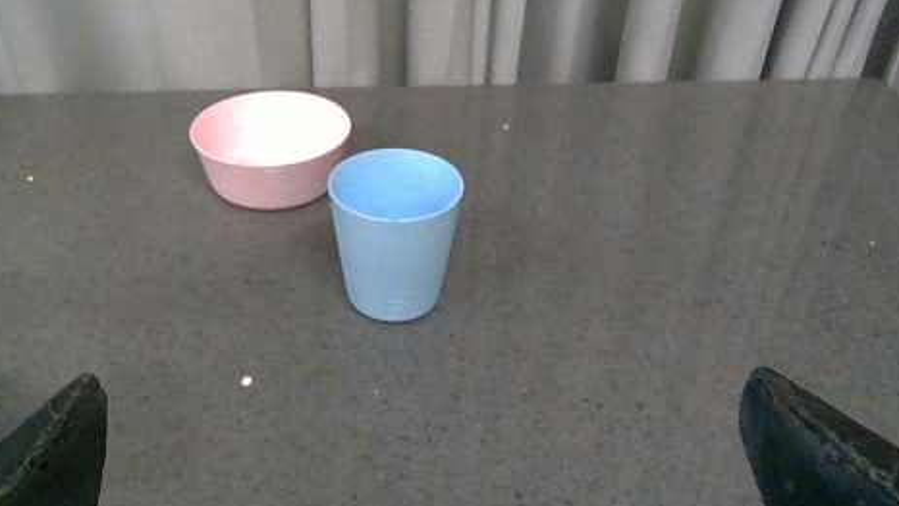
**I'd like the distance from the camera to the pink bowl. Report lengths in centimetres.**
61.9 centimetres.

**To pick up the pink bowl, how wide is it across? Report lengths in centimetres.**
11.2 centimetres.

